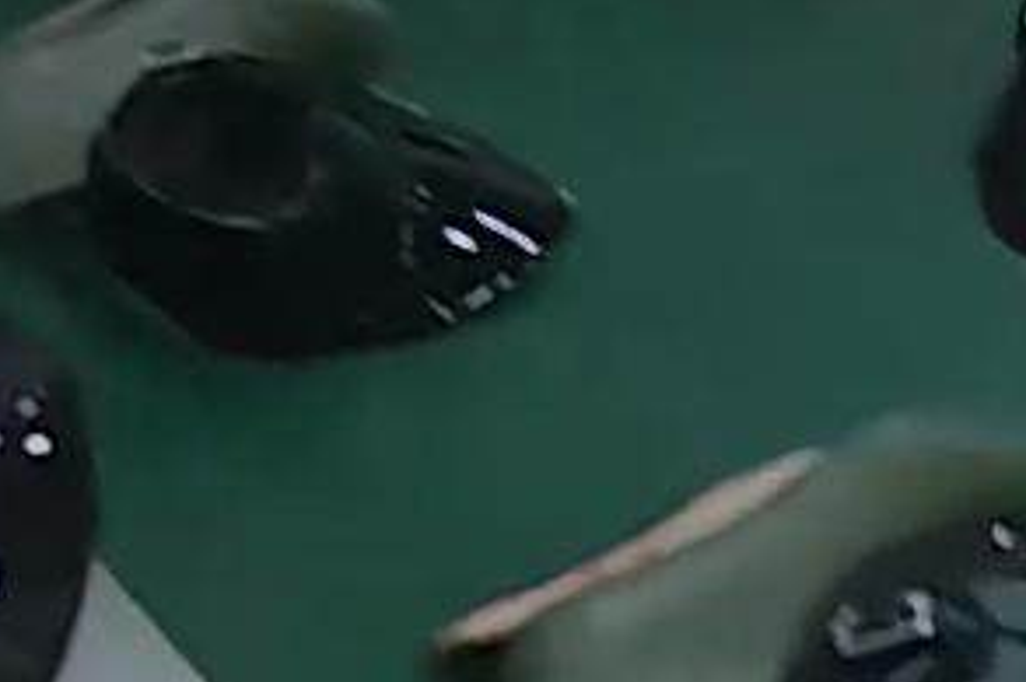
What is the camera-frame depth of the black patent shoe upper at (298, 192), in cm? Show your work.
Edge pixels: (91, 150), (553, 258)
Actual size parallel to the image plane ≈ 17.2 cm
Apparent size = √((553 − 91)² + (258 − 150)²) = 474 px
Focal length ≈ 2020 px
Depth = focal length × actual size / apparent size = 2020 × 17.2 / 474 = 73.3 cm
